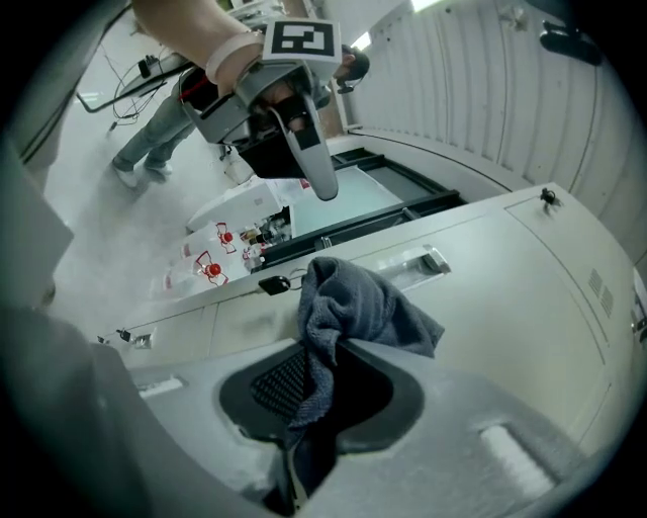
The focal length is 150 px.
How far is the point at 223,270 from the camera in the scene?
930 millimetres

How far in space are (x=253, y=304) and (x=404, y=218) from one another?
4.647 feet

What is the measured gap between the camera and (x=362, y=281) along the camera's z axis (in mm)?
109

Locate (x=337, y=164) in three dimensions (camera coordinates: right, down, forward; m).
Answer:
(0.254, -1.893, 2.748)

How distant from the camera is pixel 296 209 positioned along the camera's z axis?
2.010m

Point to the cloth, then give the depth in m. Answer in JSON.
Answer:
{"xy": [359, 303], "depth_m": 0.101}

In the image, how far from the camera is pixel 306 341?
9.1 cm

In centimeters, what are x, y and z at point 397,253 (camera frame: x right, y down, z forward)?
(8.0, -0.7, 15.8)

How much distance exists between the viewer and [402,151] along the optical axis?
6.339ft

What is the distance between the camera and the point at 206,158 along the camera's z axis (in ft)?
5.175

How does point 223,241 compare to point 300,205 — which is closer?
point 223,241

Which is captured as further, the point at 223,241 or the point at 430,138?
the point at 430,138

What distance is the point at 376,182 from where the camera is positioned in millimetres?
1953

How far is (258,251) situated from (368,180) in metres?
1.823

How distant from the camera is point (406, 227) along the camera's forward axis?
0.179 metres

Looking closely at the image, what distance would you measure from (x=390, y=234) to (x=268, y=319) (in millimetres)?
171

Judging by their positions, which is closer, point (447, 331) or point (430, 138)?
point (447, 331)

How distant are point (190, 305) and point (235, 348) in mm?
138
